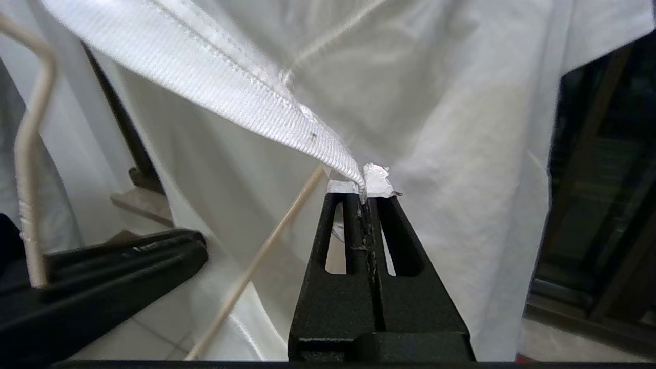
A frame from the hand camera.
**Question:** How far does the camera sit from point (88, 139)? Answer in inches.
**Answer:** Its depth is about 44.4 inches.

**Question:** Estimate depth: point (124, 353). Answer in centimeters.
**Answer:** Approximately 99.8 centimeters.

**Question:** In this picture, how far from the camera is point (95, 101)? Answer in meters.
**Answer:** It's roughly 1.097 meters from the lens.

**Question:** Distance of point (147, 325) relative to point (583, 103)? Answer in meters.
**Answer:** Around 1.275 meters, point to point.

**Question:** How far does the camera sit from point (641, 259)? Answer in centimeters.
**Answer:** Approximately 53.5 centimeters.

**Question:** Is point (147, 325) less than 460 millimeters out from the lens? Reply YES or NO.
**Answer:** NO.

